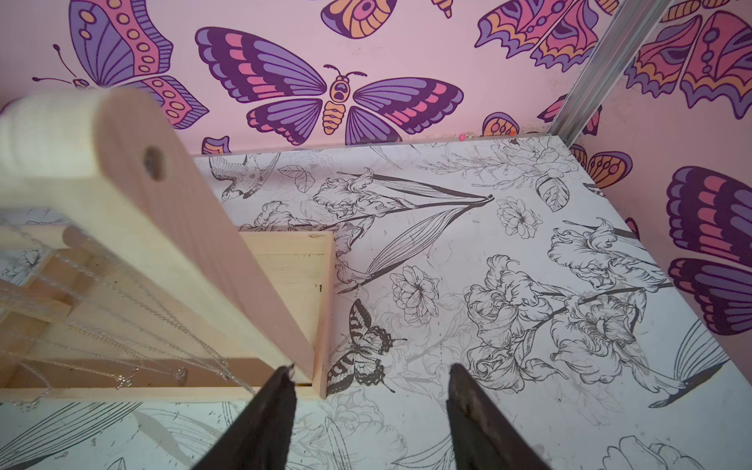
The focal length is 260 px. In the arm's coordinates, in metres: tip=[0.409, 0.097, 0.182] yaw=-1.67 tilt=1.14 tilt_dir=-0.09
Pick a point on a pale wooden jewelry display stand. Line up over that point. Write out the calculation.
Pale wooden jewelry display stand: pixel (95, 159)
Going straight down, the gripper lands at: (375, 425)
Error right in the picture ≈ -0.056 m
Error up in the picture ≈ 0.026 m
Picture right, in the arm's axes = (cos(yaw), sin(yaw)) = (cos(-1.67), sin(-1.67)) = (-0.099, -0.995)
Picture up, in the arm's axes = (-sin(yaw), cos(yaw)) = (0.995, -0.099)
Move = error right × picture right + error up × picture up = -0.056 × (-0.099, -0.995) + 0.026 × (0.995, -0.099) = (0.031, 0.053) m
Goal = tip + move = (0.409, 0.097) + (0.031, 0.053) = (0.440, 0.150) m
Length of the move = √(0.031² + 0.053²) = 0.061 m
Lined up before the move (within 0.02 m)? 0.061 ≥ 0.02, so no
